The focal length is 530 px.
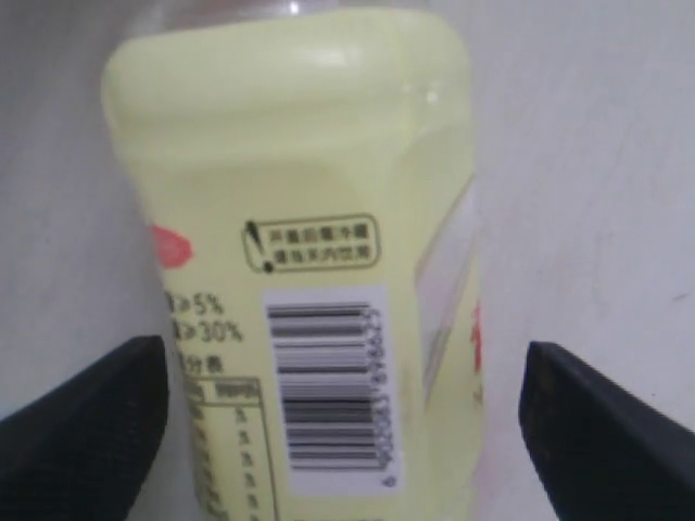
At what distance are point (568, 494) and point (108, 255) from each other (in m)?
0.120

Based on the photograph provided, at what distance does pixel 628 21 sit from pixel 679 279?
0.230 feet

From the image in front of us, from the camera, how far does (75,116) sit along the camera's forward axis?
0.433ft

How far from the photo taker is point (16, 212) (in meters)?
0.139

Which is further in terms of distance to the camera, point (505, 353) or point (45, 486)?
point (505, 353)

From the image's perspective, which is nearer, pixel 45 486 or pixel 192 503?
pixel 45 486

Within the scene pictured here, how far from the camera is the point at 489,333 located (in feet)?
0.496

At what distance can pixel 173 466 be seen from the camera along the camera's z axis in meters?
0.163

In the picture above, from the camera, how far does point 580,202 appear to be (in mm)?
141

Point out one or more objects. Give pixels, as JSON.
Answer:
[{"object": "bottle", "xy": [327, 217]}]

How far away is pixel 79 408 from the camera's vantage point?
3.33 inches

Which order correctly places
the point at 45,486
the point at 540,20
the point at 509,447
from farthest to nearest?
the point at 509,447 > the point at 540,20 > the point at 45,486

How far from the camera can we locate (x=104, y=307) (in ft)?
0.483

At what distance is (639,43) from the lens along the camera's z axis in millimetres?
129

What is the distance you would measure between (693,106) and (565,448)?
9.1 cm

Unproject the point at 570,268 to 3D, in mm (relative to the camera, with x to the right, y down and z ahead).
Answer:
(61, 9, 146)

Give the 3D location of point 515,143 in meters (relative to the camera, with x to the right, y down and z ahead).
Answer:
(0.043, -0.023, 0.136)

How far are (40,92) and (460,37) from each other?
10.2 cm
